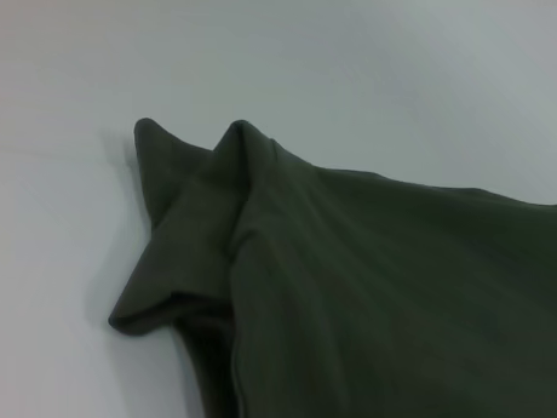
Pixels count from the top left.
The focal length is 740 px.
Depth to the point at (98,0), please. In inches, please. ~18.4 in.
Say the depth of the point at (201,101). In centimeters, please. ~40.6 cm.
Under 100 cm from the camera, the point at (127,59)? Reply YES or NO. YES.
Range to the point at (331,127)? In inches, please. ~17.3 in.
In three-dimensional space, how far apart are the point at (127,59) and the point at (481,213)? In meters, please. ~0.209 m.
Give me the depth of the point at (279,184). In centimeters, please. ~32.9 cm.
